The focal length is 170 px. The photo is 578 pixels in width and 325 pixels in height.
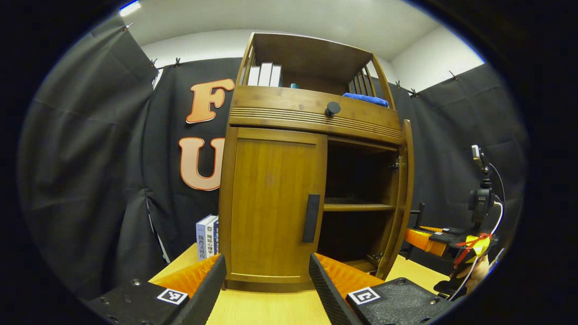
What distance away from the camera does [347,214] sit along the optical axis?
79.7cm

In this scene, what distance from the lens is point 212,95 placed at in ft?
2.726

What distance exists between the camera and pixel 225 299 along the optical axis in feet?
1.125

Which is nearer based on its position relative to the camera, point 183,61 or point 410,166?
point 410,166

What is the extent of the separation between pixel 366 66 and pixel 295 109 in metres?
0.606

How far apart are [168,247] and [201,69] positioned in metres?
1.333

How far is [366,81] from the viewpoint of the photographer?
0.710m

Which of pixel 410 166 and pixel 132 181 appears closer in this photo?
pixel 410 166

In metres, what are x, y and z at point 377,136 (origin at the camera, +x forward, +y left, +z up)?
(0.463, -0.270, 0.093)

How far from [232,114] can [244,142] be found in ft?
0.320

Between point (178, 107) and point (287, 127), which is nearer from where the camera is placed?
point (287, 127)

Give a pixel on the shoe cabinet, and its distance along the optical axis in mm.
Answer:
(303, 118), 449 mm

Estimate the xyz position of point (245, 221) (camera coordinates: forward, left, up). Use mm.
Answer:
(398, 108, -170)

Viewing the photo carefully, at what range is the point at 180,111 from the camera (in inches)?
31.70

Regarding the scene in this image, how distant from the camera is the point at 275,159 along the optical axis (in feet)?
1.406

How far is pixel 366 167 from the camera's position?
0.693 m

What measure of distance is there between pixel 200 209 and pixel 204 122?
545mm

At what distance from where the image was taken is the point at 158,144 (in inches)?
29.80
